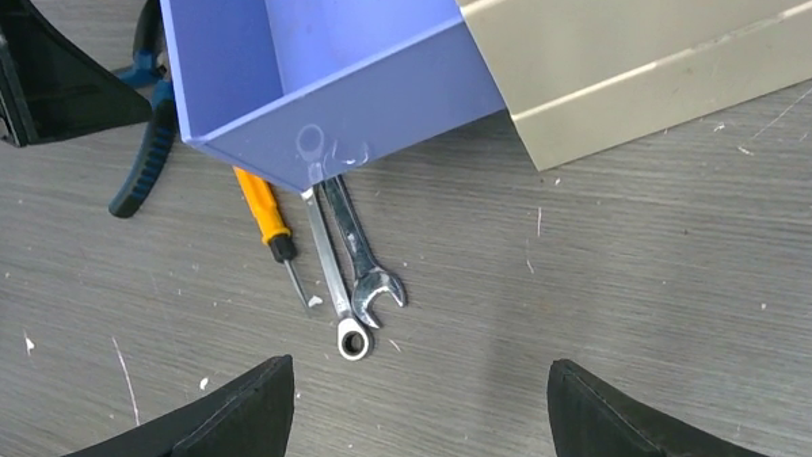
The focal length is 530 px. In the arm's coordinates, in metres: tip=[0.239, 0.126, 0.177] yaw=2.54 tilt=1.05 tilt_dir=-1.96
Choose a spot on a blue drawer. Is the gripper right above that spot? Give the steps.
Blue drawer: pixel (340, 56)
Spot straight below the gripper: (523, 373)
Gap right in the picture: about -0.069 m
Gap up in the picture: about 0.154 m
Picture right, in the arm's axes = (cos(yaw), sin(yaw)) = (cos(2.54), sin(2.54)) = (-0.824, 0.566)
Picture up, in the arm's axes = (-sin(yaw), cos(yaw)) = (-0.566, -0.824)
Move = gap right * picture right + gap up * picture up = -0.069 * (-0.824, 0.566) + 0.154 * (-0.566, -0.824) = (-0.030, -0.166) m
Target = tip + move = (0.239, 0.126) + (-0.030, -0.166) = (0.209, -0.040) m
Distance to move = sqrt((-0.030)^2 + (-0.166)^2) = 0.169 m
Lined up (within 0.02 m)? 0.169 >= 0.02, so no
